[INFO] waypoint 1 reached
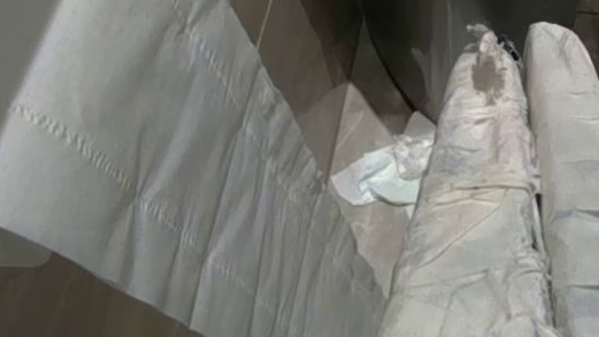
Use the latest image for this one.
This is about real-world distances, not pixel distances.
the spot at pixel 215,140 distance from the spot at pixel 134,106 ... 5.1 cm.
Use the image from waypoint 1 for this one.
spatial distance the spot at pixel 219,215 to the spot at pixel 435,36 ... 39.5 cm.
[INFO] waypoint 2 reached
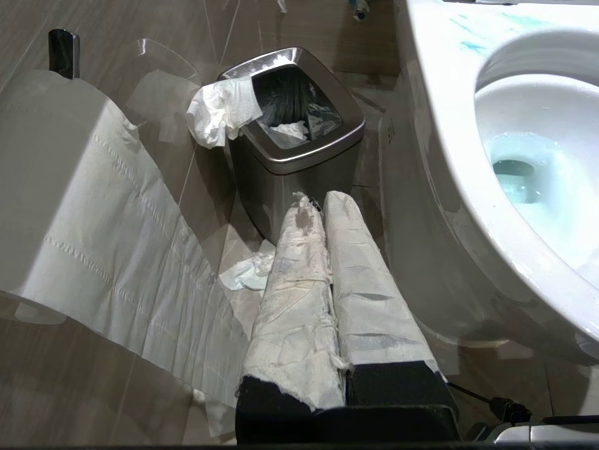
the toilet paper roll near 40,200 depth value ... 16.1 cm.
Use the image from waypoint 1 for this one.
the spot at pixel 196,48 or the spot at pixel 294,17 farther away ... The spot at pixel 294,17.
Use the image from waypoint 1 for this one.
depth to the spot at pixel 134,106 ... 21.3 cm.
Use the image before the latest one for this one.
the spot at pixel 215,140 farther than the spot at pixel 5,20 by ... 8.0 cm.
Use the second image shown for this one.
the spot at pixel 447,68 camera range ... 48.2 cm.
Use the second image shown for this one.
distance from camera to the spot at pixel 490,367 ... 70.7 cm.
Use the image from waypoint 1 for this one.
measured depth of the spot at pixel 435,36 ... 61.8 cm.
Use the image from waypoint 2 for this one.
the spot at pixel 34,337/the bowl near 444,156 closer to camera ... The spot at pixel 34,337.
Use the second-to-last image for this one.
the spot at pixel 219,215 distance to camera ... 27.1 cm.
